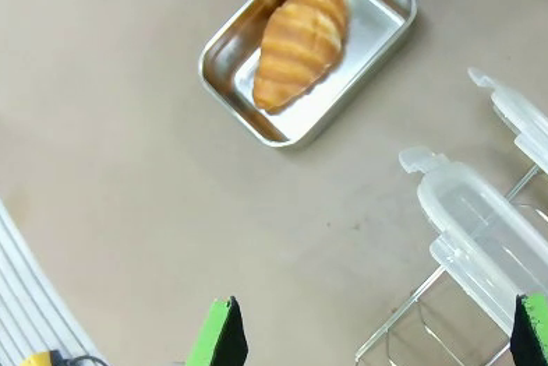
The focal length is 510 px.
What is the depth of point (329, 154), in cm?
46.2
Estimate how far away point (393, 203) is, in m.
0.44
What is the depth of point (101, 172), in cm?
50.2
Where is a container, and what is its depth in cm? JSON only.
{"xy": [381, 0], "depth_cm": 47.2}
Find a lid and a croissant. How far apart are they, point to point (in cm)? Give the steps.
Lid: at (543, 140), depth ≈ 28.2 cm
Croissant: at (304, 38), depth ≈ 44.0 cm
Gap across the image ≈ 17.8 cm
Depth gap = 44.0 − 28.2 = 15.8 cm
Total distance = √(gap across the image² + depth gap²) = √(17.8² + 15.8²) = 23.8 cm
